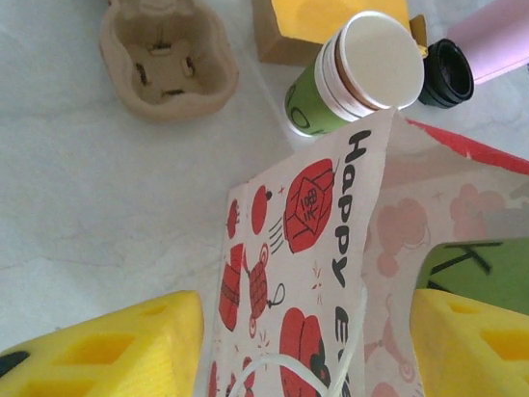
Seen from the wrist camera, if a straight sideways move brings the gripper against the empty cardboard cup carrier, which side of the empty cardboard cup carrier, right or left, stays untouched?
=> left
To move the empty cardboard cup carrier to the centre of the picture, should it be slid right or left?
=> right
